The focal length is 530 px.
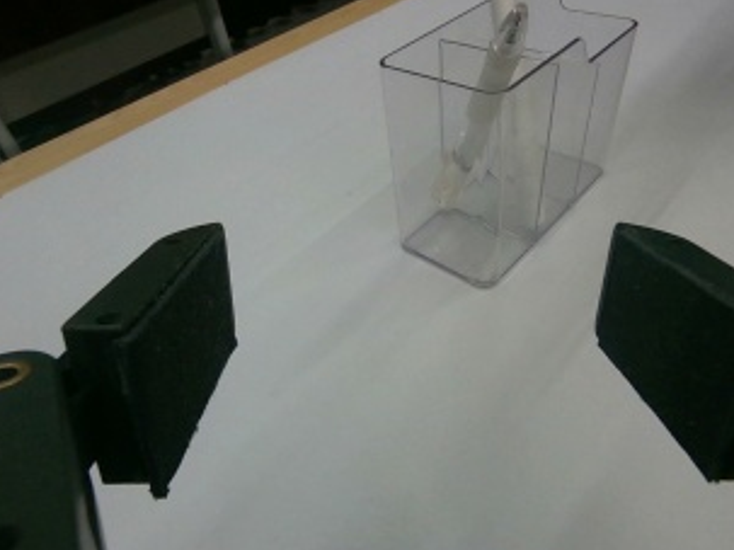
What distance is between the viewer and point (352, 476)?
0.199 m

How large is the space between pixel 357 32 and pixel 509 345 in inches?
16.46

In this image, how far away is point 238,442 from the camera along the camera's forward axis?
21.6cm

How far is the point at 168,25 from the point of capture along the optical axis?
173.8 cm

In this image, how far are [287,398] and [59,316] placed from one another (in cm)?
14.6

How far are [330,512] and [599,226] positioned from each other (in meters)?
0.200

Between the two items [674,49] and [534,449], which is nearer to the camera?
[534,449]

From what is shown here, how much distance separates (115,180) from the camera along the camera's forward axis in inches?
15.02

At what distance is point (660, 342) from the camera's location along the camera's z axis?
0.087 meters

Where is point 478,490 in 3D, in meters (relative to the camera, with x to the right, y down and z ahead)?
(0.040, 0.078, 0.188)

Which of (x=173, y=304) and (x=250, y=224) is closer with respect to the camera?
(x=173, y=304)

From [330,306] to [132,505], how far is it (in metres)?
0.120

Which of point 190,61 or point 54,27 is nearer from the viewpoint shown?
point 54,27

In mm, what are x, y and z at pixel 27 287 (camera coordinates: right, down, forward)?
(-196, 7, 308)

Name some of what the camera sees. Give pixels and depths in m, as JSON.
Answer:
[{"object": "container", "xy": [509, 136], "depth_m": 0.206}]

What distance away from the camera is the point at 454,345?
237 millimetres

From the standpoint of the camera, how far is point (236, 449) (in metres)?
0.213

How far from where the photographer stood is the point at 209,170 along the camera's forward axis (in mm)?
376
